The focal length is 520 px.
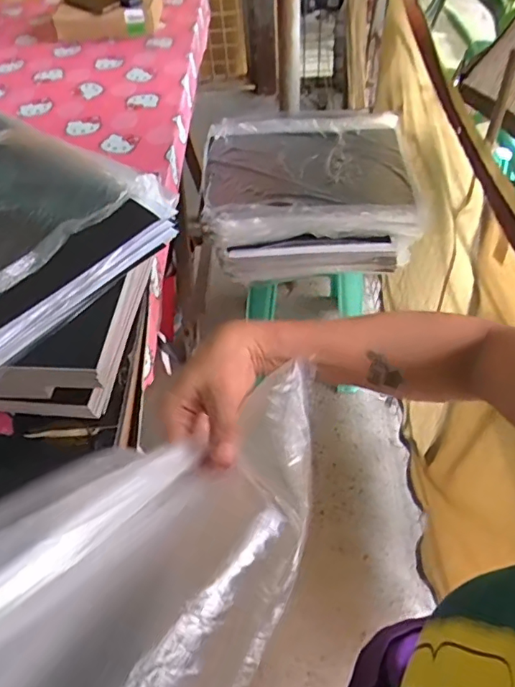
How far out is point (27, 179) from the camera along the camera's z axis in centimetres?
74.0

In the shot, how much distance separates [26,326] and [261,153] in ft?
3.211

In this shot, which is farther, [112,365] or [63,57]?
[63,57]

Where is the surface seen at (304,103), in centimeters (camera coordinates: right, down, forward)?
(19.3, -98.0, 211.2)

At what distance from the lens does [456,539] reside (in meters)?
1.131

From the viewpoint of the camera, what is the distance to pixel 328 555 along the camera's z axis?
1.482 m

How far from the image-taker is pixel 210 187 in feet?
4.308

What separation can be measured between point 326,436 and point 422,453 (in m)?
0.439

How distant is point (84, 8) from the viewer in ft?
4.807

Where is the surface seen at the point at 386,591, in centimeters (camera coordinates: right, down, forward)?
(35.1, 67.8, 145.5)

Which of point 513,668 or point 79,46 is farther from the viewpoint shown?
point 79,46

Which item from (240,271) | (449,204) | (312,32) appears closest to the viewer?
(449,204)

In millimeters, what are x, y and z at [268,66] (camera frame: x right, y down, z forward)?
(42, -1082, 2019)

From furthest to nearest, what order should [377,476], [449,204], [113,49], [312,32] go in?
[312,32] → [377,476] → [113,49] → [449,204]

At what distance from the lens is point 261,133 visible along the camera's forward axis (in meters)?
1.465

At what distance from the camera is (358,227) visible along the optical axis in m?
1.268

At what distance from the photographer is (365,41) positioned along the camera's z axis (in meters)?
1.964

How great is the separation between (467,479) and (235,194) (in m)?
0.825

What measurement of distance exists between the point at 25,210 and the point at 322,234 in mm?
732

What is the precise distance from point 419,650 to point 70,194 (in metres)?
0.658

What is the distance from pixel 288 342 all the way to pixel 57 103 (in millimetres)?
1150

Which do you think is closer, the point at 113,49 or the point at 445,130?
the point at 445,130

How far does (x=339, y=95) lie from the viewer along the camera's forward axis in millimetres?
2024
